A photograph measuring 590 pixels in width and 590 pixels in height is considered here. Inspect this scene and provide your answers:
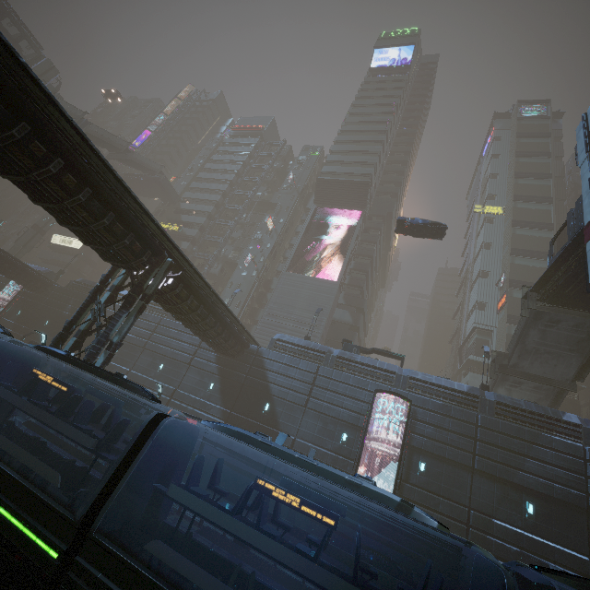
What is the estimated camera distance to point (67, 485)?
8820 millimetres

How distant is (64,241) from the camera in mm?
62781

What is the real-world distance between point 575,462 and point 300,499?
73.3ft

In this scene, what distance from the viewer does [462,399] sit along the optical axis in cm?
2205

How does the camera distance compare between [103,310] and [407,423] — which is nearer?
[103,310]

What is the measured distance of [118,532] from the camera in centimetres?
725

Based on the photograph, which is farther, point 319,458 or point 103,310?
point 319,458

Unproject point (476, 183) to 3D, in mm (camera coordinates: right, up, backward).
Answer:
(46093, 28266, -75062)

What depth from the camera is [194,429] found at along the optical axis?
9102mm

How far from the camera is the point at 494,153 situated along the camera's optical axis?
60.8 m

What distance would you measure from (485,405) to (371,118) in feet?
180

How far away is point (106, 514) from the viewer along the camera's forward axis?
6.64 metres

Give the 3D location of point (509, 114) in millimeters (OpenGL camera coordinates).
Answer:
(47953, 40322, -66000)

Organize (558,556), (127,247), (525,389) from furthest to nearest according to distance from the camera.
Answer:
1. (525,389)
2. (558,556)
3. (127,247)

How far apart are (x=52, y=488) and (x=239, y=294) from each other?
38.2m

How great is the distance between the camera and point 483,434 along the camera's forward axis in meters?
20.3

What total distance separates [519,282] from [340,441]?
37.7 metres

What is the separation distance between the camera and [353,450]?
71.1ft

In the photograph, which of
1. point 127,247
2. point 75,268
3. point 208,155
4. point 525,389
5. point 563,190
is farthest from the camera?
point 208,155

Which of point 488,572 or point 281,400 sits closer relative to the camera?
point 488,572

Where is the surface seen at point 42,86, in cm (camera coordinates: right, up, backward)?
(-801, 663, -937)

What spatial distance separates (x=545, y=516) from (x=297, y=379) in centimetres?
1767

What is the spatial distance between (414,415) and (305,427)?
325 inches
